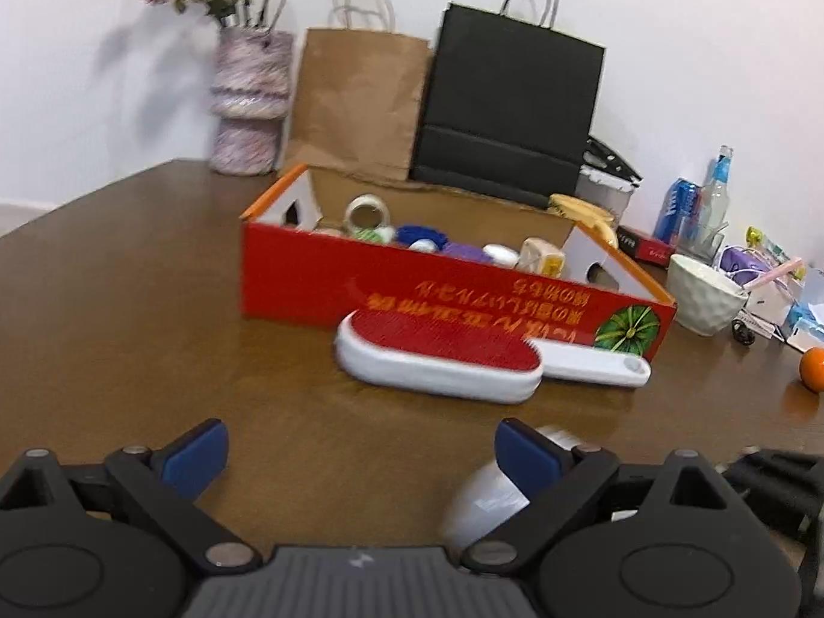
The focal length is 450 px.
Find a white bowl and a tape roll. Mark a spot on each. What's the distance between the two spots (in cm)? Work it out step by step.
White bowl: at (708, 298), depth ≈ 40.5 cm
Tape roll: at (366, 211), depth ≈ 48.2 cm
Gap in the image plane ≈ 40.4 cm
Depth gap = 48.2 − 40.5 = 7.7 cm
Straight-line distance = √(gap in the image plane² + depth gap²) = √(40.4² + 7.7²) = 41.1 cm
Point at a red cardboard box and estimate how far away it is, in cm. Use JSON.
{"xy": [303, 277], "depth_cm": 28.9}
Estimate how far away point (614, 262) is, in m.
0.391
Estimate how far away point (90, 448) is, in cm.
17.9
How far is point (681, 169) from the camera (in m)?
0.682
